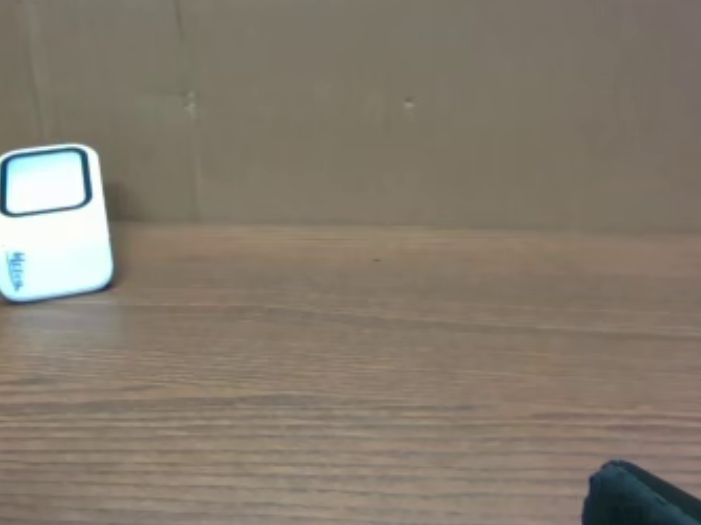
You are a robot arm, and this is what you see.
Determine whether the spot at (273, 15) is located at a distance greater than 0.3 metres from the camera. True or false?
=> True.
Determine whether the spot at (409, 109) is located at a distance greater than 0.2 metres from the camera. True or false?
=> True.
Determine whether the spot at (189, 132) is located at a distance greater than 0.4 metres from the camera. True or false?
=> True.
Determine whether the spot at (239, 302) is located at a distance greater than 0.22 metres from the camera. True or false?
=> True.
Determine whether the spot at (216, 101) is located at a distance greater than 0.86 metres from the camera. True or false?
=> False.
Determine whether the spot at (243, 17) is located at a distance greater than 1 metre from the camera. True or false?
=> False.
